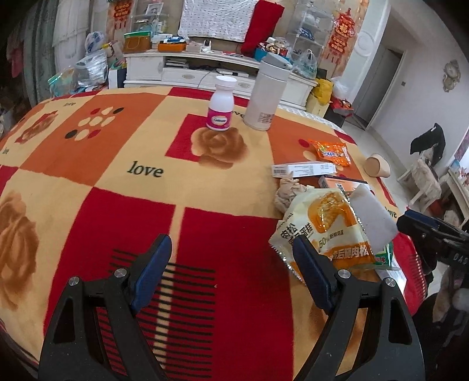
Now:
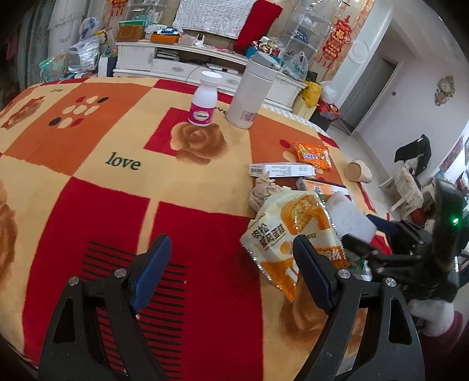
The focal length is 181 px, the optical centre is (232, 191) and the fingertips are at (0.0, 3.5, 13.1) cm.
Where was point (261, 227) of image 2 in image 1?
[290, 227]
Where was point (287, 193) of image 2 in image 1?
[312, 192]
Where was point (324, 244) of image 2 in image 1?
[351, 241]
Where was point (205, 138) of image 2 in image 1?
[225, 142]
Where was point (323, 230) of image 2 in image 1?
[350, 226]
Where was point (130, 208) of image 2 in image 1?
[154, 215]
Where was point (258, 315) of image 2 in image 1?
[289, 315]
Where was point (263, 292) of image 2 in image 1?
[293, 292]
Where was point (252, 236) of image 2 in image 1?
[281, 237]
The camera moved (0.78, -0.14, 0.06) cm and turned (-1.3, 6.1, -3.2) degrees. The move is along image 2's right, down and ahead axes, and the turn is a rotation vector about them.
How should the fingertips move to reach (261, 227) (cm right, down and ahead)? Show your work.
In image 1: (290, 227)
Lens distortion: small
With the camera's turn undone = (290, 227) rotated by (1.3, -6.1, 3.2) degrees = (267, 224)
Parallax in x = 267 - 261 = 6 px, too small to triangulate
Estimated depth ~ 17.5 cm
Right of the camera ~ 2.9 cm
Down from the camera ~ 3.6 cm
From the fingertips = (right, down, depth) - fingertips = (2.9, 3.6, 17.5) - (0.0, 3.5, 13.1) = (2.9, 0.1, 4.4) cm
Would closing now pinch that exact spot? no
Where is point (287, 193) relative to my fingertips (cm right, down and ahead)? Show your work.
In image 1: (312, 192)
Lens distortion: small
With the camera's turn undone = (312, 192) rotated by (1.3, -6.1, 3.2) degrees = (290, 192)
Parallax in x = 290 - 287 = 3 px, too small to triangulate
Estimated depth ~ 19.6 cm
Right of the camera = (x - centre x) * depth / focal length = (287 - 232) * 19.6 / 181 = 6.0 cm
Down from the camera = (y - centre y) * depth / focal length = (193 - 191) * 19.6 / 181 = 0.2 cm
From the fingertips = (right, down, depth) - fingertips = (6.0, 0.2, 19.6) - (0.0, 3.5, 13.1) = (6.0, -3.3, 6.5) cm
Would closing now pinch that exact spot? no
